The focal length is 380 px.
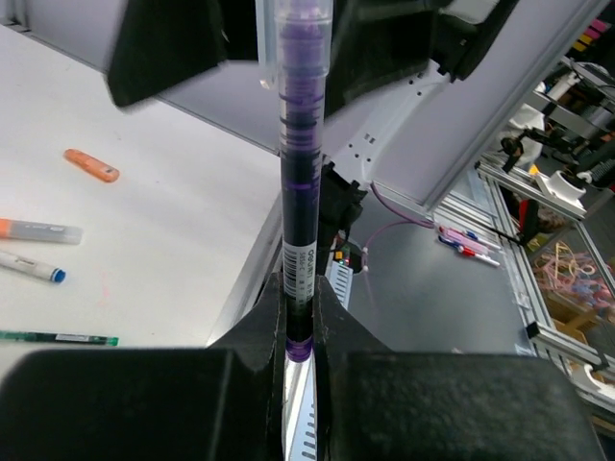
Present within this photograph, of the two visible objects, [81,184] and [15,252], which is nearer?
[15,252]

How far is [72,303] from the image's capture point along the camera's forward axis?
0.422 m

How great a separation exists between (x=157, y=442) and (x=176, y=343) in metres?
0.446

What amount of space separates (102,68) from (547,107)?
1012 mm

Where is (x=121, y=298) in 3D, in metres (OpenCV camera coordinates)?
(-0.227, 0.078, 0.451)

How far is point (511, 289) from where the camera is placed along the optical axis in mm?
817

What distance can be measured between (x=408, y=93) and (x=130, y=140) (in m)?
0.478

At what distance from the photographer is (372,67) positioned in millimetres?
134

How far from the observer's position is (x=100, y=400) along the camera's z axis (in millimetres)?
31

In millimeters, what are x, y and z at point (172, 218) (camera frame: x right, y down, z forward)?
(-209, -24, 573)

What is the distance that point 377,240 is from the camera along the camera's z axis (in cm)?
74.6

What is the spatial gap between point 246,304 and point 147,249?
15.7cm

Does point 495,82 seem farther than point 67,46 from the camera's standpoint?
No

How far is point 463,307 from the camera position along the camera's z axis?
705mm

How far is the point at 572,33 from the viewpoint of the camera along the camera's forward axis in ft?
2.143

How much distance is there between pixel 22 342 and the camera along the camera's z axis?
375 millimetres

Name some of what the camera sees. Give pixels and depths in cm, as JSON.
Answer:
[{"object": "thin green pen", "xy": [58, 337], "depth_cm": 38.6}, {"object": "orange-ended pen", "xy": [38, 230], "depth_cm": 45.4}, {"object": "blue-tipped pen", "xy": [34, 267], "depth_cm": 42.4}, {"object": "purple pen", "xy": [300, 173], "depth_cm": 8.8}]
